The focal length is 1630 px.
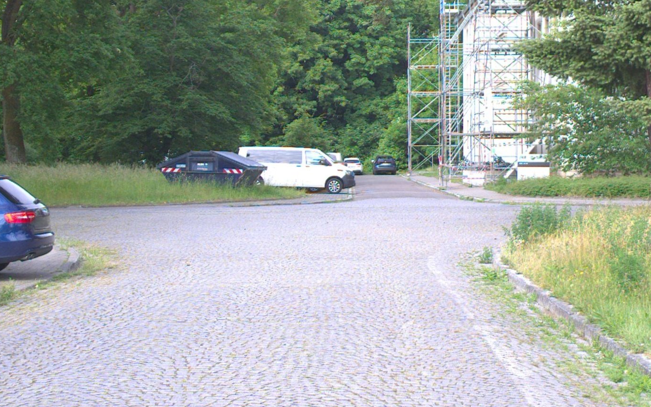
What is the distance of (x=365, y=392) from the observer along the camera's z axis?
34.9ft

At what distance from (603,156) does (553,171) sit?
6.63 feet

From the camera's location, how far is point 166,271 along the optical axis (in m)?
22.8

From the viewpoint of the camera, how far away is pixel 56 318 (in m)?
16.3

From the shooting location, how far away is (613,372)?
40.6 feet

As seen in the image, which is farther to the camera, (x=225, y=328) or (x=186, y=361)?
(x=225, y=328)

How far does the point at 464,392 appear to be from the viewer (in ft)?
35.9

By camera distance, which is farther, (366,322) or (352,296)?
(352,296)

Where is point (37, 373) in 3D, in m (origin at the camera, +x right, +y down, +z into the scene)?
(-2.01, 1.18, 11.44)

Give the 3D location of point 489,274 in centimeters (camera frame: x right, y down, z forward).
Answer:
(225, 97, 2229)

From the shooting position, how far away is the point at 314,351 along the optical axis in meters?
12.8

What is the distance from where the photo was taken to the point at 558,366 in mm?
12499

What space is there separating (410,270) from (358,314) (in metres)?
6.50

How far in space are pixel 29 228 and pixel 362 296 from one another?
209 inches

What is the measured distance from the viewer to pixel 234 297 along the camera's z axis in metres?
17.8

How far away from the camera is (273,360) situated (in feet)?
39.9

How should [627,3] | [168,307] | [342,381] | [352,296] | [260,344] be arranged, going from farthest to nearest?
[627,3] → [352,296] → [168,307] → [260,344] → [342,381]

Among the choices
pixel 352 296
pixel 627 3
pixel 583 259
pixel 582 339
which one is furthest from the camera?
pixel 627 3

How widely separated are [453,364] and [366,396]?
193cm

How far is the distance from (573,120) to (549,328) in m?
55.6

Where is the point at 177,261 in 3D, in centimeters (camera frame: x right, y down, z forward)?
(-223, 88, 2455)

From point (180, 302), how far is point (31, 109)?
57236 mm

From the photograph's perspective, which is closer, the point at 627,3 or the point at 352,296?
the point at 352,296
